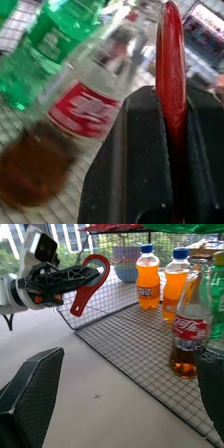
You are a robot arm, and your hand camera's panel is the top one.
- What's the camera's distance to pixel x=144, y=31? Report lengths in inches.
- Its depth is about 8.9 in.
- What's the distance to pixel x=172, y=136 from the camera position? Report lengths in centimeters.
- Approximately 7.4 cm.
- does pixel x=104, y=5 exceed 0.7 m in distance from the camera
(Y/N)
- N.
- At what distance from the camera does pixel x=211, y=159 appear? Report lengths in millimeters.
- About 64 mm from the camera.
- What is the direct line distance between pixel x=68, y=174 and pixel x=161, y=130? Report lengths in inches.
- I get 8.6 in.
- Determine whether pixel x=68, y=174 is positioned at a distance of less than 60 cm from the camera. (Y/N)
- Y.
